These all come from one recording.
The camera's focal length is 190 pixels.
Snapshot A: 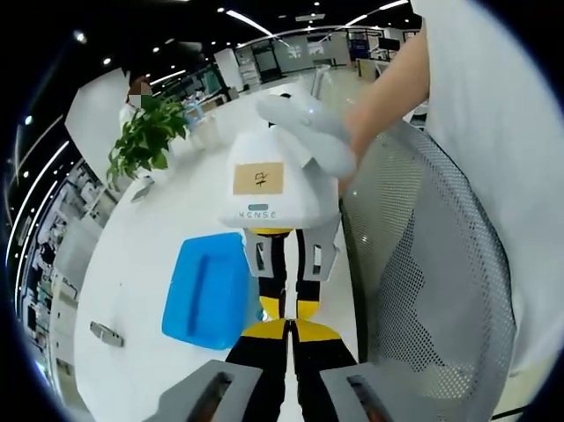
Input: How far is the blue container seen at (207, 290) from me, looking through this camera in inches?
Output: 10.9 in
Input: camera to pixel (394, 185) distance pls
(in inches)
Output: 8.9 in
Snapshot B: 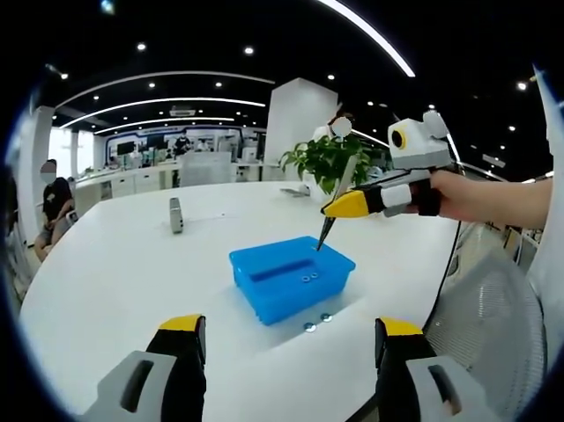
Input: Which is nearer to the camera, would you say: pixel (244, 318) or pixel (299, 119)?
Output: Pixel (244, 318)
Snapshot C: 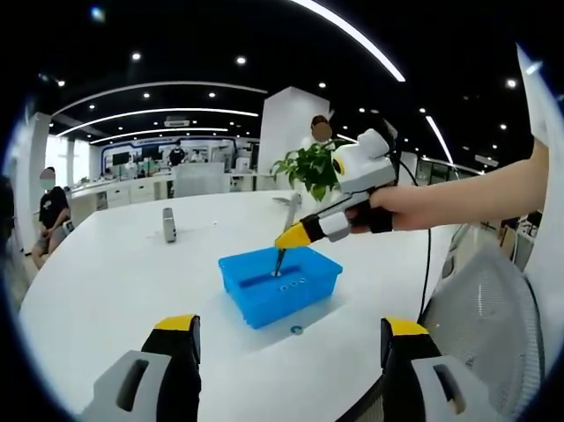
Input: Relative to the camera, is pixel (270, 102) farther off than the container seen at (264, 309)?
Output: Yep
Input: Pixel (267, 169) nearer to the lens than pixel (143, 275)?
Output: Nope
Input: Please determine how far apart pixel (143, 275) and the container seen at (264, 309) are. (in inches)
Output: 10.6 in
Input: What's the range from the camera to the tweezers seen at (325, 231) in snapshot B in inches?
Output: 8.5 in
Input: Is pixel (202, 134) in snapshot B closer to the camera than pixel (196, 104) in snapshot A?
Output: Nope
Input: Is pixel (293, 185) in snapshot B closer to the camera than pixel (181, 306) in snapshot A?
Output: Nope
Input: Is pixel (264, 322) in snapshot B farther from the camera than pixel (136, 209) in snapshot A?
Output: Nope
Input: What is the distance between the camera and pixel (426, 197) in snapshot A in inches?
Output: 6.8 in
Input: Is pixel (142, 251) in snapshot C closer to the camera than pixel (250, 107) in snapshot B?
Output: Yep
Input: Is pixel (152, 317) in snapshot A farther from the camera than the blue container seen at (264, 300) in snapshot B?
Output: Yep
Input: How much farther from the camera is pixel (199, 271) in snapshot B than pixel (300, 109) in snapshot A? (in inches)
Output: 9.2 in
